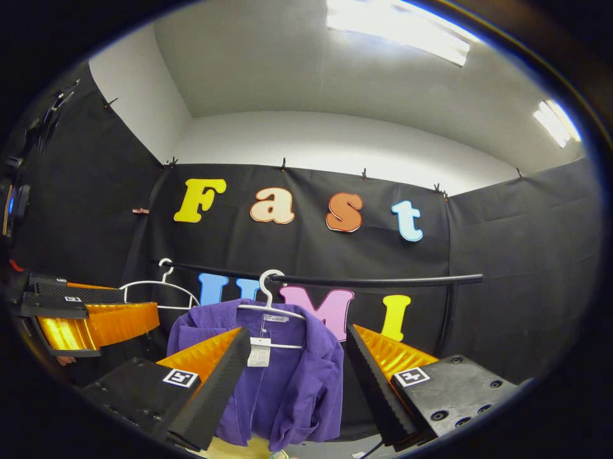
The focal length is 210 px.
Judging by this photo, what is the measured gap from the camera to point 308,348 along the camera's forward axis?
0.36 meters

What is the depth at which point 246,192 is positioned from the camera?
108.5cm

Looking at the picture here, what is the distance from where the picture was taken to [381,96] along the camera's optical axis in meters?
1.72

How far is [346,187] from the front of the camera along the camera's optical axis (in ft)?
3.77

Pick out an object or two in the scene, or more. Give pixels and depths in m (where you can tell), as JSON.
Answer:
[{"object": "purple ribbed shirt", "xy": [286, 382], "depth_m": 0.340}, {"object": "empty white hanger", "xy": [158, 293]}, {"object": "black rail", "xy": [385, 279]}]

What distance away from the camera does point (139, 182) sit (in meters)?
0.90

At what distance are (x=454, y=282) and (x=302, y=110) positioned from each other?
263.9cm

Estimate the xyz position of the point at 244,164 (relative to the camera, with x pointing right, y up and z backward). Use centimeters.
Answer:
(-38.7, 47.0, -119.1)

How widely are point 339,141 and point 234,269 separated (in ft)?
5.57

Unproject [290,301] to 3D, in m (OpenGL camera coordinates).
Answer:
(-0.068, -0.365, -0.857)

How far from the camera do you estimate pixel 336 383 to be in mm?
337

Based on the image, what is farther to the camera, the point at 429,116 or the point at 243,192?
the point at 429,116

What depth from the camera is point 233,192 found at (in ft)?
3.53

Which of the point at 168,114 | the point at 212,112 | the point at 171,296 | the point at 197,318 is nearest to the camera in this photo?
the point at 197,318

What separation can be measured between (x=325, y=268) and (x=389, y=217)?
48.2cm

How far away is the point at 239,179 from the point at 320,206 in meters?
0.51

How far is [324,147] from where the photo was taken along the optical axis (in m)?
1.82

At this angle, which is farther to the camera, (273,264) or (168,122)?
(168,122)
